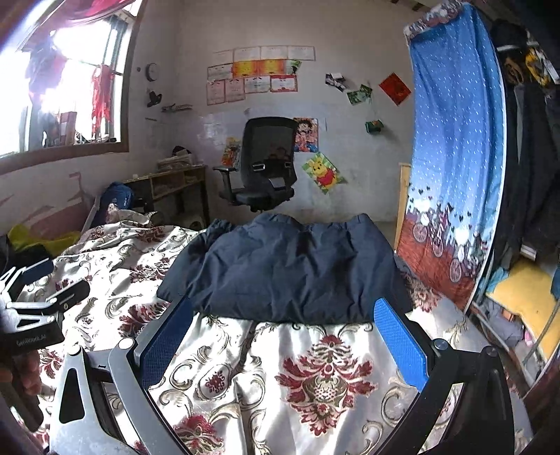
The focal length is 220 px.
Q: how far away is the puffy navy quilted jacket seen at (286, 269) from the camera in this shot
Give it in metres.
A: 0.413
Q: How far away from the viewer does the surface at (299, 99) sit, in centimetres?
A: 189.7
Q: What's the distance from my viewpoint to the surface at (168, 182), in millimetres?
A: 1382
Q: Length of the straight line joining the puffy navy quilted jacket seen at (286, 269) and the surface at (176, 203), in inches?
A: 84.8
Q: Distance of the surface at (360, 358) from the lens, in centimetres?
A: 29.6
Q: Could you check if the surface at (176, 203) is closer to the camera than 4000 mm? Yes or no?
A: yes
